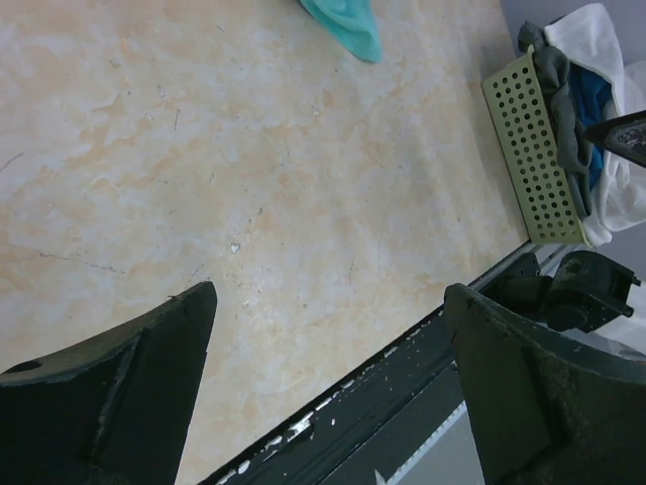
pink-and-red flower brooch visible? No
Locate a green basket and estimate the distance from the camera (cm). <530, 152>, 56.7 centimetres
